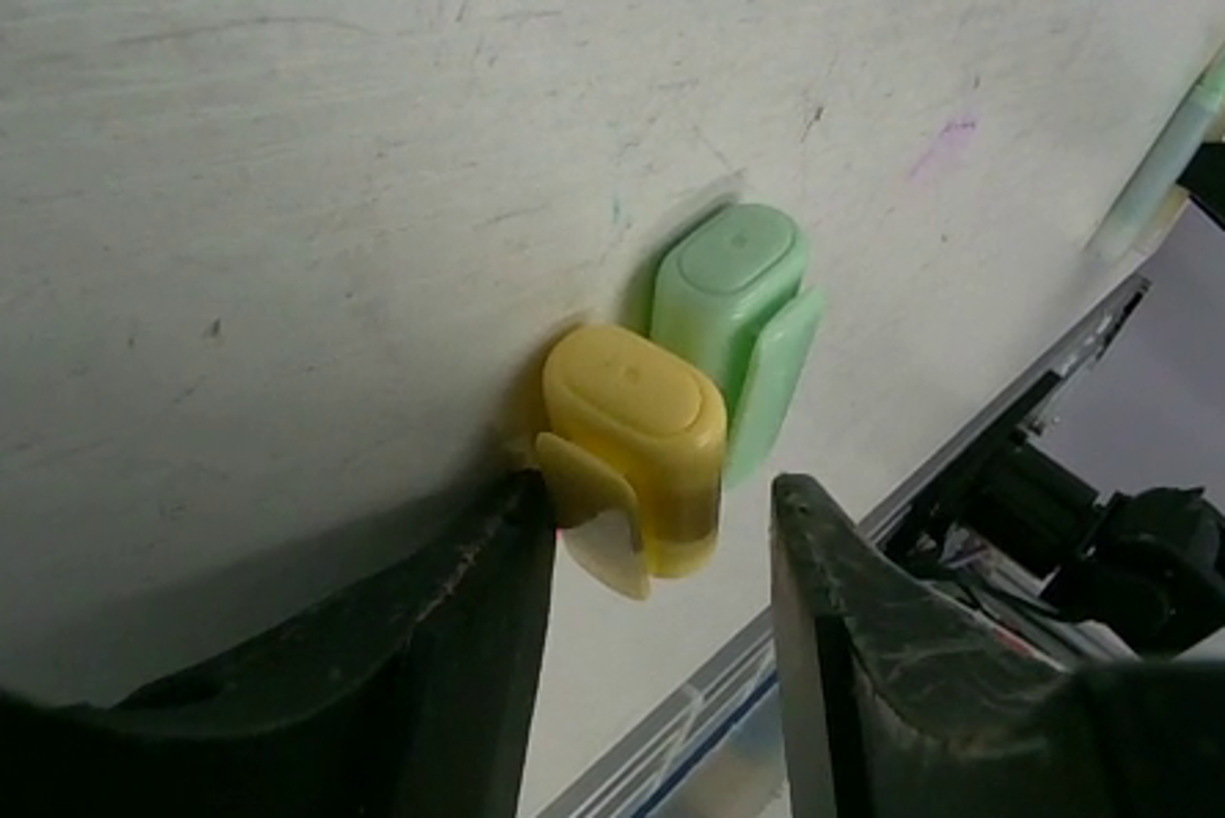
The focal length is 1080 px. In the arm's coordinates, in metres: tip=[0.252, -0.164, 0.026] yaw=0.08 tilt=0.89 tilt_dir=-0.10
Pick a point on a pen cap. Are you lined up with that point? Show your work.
Pen cap: pixel (736, 315)
Spot straight below the gripper: (656, 495)
Offset right in the picture ≈ 0.018 m
Offset up in the picture ≈ 0.024 m
Picture right, in the arm's axes = (cos(yaw), sin(yaw)) = (cos(0.08), sin(0.08)) = (0.997, 0.080)
Picture up, in the arm's axes = (-sin(yaw), cos(yaw)) = (-0.080, 0.997)
Move = offset right * picture right + offset up * picture up = 0.018 * (0.997, 0.080) + 0.024 * (-0.080, 0.997) = (0.016, 0.025) m
New position = tip + move = (0.252, -0.164) + (0.016, 0.025) = (0.268, -0.139) m
Length of the move = sqrt(0.016^2 + 0.025^2) = 0.030 m
Lined up (within 0.02 m)? 0.030 >= 0.02, so no
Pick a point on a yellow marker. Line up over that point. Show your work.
Yellow marker: pixel (634, 453)
Spot straight below the gripper: (656, 495)
Offset right in the picture ≈ -0.006 m
Offset up in the picture ≈ 0.025 m
Picture right, in the arm's axes = (cos(yaw), sin(yaw)) = (cos(0.08), sin(0.08)) = (0.997, 0.080)
Picture up, in the arm's axes = (-sin(yaw), cos(yaw)) = (-0.080, 0.997)
Move = offset right * picture right + offset up * picture up = -0.006 * (0.997, 0.080) + 0.025 * (-0.080, 0.997) = (-0.008, 0.024) m
New position = tip + move = (0.252, -0.164) + (-0.008, 0.024) = (0.244, -0.140) m
Length of the move = sqrt((-0.008)^2 + 0.024^2) = 0.025 m
Lined up to begin with (within 0.02 m)? 0.025 >= 0.02, so no
